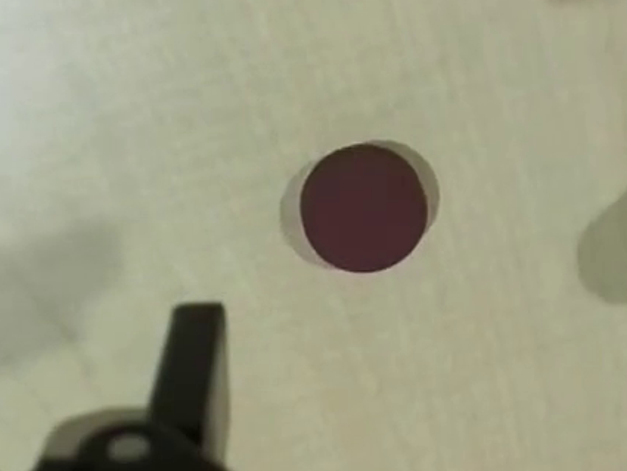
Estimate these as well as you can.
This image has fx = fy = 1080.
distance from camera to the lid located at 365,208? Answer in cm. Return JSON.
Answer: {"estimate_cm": 34.6}
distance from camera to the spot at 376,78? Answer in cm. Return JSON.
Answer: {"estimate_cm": 33.5}
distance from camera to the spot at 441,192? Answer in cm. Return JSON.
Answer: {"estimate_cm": 35.0}
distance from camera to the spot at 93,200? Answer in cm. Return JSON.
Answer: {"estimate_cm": 34.5}
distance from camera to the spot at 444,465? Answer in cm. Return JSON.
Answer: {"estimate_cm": 38.7}
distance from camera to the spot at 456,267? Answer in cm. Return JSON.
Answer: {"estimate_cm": 35.9}
